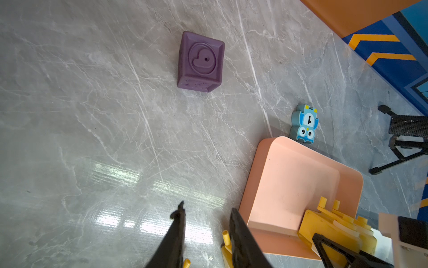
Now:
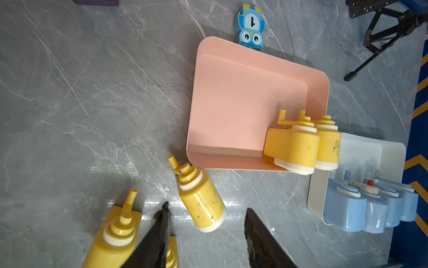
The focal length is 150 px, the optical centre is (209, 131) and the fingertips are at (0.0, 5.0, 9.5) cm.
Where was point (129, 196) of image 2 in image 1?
[184, 266]
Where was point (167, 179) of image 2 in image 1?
[213, 248]
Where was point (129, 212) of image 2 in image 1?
out of view
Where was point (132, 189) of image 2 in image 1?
[184, 257]
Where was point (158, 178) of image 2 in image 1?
[206, 246]
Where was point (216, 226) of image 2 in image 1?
out of view
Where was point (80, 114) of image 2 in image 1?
[157, 180]
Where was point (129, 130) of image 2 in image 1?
[192, 199]
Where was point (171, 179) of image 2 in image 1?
[216, 248]
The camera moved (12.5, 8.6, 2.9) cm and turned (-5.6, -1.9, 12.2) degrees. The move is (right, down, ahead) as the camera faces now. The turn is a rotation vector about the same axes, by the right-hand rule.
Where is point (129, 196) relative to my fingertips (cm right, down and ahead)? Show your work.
Same point in image 1: (184, 266)
Lens distortion: small
Without the rotation = (184, 266) rotated by (5.6, 1.9, -12.2) degrees = (216, 243)
Parallax in x = 216 - 129 = 87 px
Pixels from centre = 216 - 209 = 7 px
Depth = (focal length * move right - pixels from centre * move ahead) / parallax = (150 * 12.5 - 7 * 2.9) / 87 = (1875 - 20.3) / 87 = 1854.7 / 87 = 21.3 cm
Right of the camera ≈ -11.3 cm
Down from the camera ≈ 8.6 cm
Offset = (right, down, depth) - fingertips = (-11.3, 8.6, 21.3) - (0.0, 5.0, 9.5) = (-11.3, 3.6, 11.8) cm
Would the fingertips close on that exact spot? no
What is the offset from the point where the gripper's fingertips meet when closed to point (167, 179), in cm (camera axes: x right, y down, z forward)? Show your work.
Same point in image 1: (213, 248)
Lens distortion: small
Without the rotation = (213, 248) rotated by (5.6, 1.9, -12.2) degrees = (239, 223)
Parallax in x = 239 - 167 = 72 px
Pixels from centre = 239 - 209 = 30 px
Depth = (focal length * move right - pixels from centre * move ahead) / parallax = (150 * 12.5 - 30 * 2.9) / 72 = (1875 - 87) / 72 = 1788 / 72 = 24.8 cm
Right of the camera ≈ -6.9 cm
Down from the camera ≈ 7.3 cm
Offset = (right, down, depth) - fingertips = (-6.9, 7.3, 24.8) - (0.0, 5.0, 9.5) = (-6.9, 2.3, 15.3) cm
Would the fingertips close on that exact spot? no
